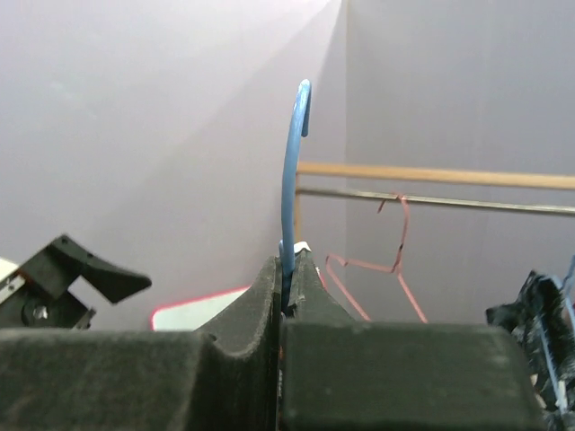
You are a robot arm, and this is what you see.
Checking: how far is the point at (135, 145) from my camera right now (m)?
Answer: 0.800
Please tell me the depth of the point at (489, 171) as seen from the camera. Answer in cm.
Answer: 75.9
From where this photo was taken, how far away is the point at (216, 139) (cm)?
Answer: 88.6
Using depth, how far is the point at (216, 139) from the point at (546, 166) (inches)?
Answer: 26.3
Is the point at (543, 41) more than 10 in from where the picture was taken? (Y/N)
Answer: Y.
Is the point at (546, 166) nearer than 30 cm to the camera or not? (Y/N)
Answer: N.
